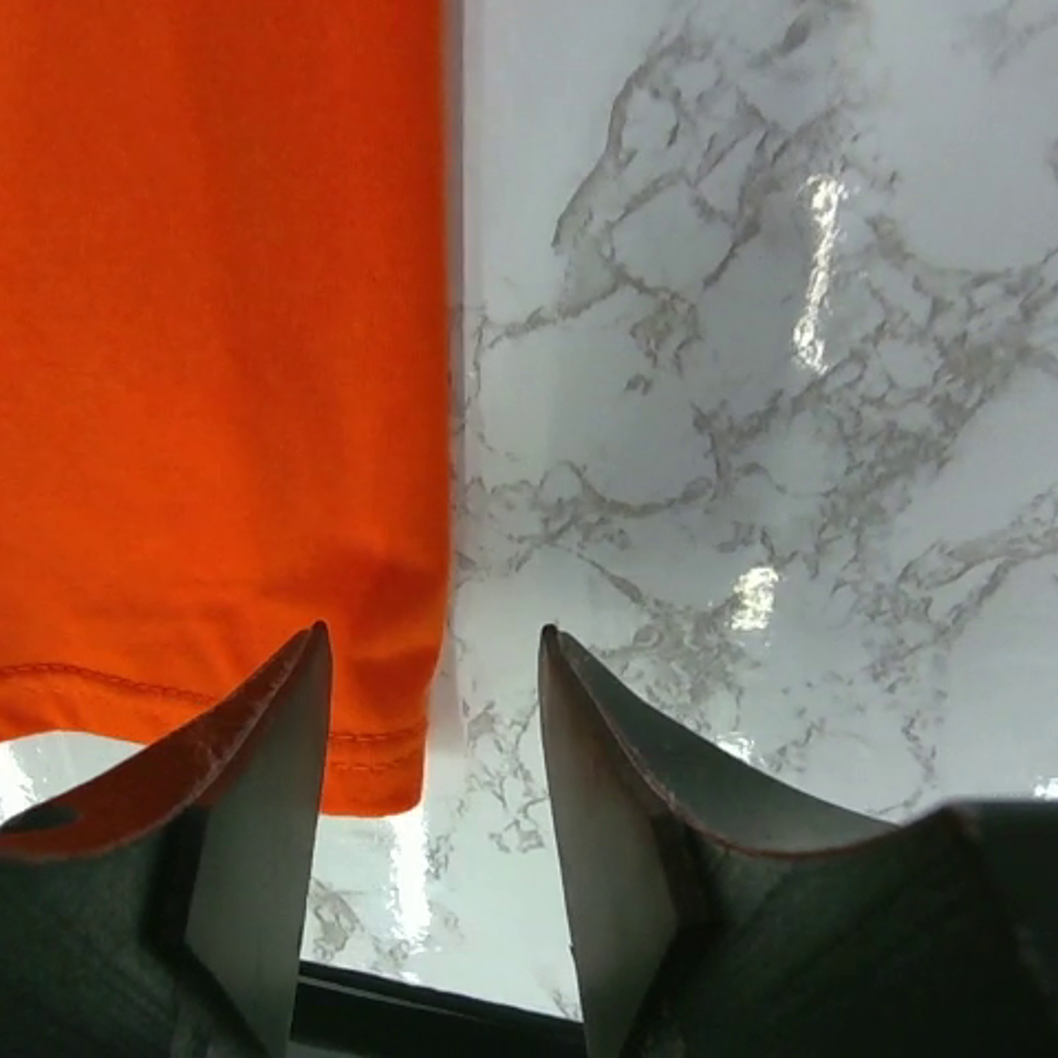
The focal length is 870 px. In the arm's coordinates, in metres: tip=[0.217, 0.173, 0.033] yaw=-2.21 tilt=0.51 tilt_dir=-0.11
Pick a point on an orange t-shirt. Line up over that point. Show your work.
Orange t-shirt: at (98, 285)
Where the gripper would land: (463, 592)
Offset right in the picture ≈ -0.067 m
Offset up in the picture ≈ 0.057 m
Picture right, in the arm's axes = (cos(yaw), sin(yaw)) = (cos(-2.21), sin(-2.21)) = (-0.597, -0.803)
Picture up, in the arm's axes = (-sin(yaw), cos(yaw)) = (0.803, -0.597)
Move = offset right × picture right + offset up × picture up = -0.067 × (-0.597, -0.803) + 0.057 × (0.803, -0.597) = (0.086, 0.020) m
New position = tip + move = (0.217, 0.173) + (0.086, 0.020) = (0.303, 0.193) m
Length of the move = √(0.086² + 0.020²) = 0.088 m
Lined up already (within 0.02 m)? 0.088 ≥ 0.02, so no
